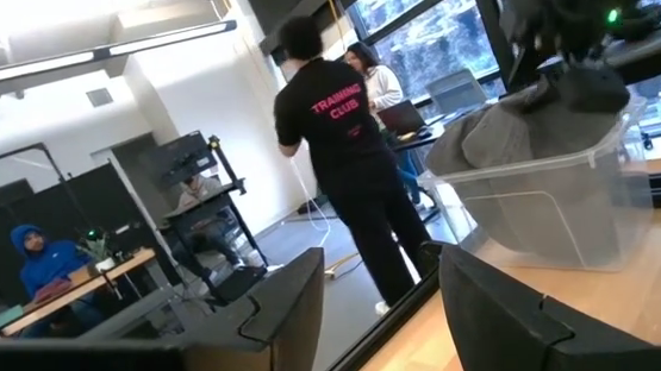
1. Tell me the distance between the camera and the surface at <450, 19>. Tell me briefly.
11.2 feet from the camera.
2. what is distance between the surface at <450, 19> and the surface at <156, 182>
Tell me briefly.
It comes to 9.4 feet.
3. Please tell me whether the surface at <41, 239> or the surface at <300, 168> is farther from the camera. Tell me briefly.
The farther one is the surface at <300, 168>.
